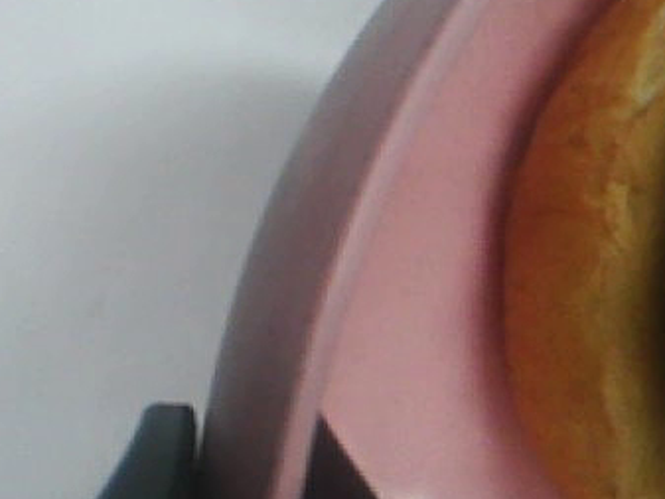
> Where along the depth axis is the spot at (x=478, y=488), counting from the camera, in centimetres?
14.6 centimetres.
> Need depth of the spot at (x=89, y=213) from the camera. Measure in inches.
10.2 inches.
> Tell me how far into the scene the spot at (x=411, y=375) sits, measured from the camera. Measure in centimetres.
13.6 centimetres.
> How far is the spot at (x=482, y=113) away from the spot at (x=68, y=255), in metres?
0.151 metres.
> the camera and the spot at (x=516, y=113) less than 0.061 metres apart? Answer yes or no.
No.
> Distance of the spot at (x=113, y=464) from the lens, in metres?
0.278 metres.
